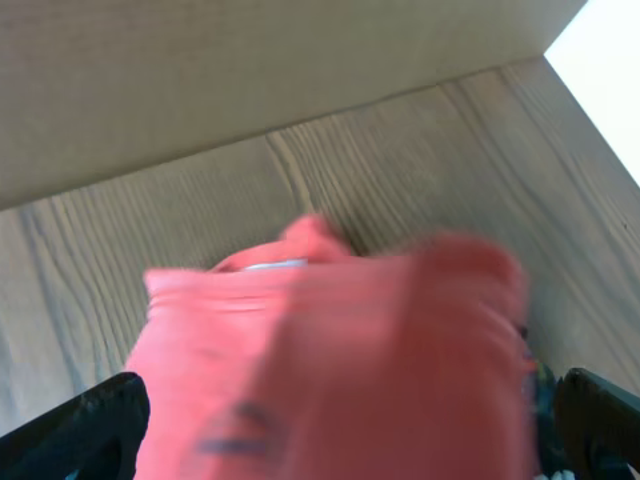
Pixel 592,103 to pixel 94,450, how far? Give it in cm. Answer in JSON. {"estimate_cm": 55.2}
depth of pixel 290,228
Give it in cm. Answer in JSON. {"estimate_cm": 36.2}
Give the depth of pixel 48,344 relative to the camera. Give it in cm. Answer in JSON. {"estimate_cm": 30.2}
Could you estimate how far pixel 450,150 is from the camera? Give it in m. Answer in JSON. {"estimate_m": 0.423}
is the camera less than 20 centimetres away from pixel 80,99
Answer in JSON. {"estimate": false}
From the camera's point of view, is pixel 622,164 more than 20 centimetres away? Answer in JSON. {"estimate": true}
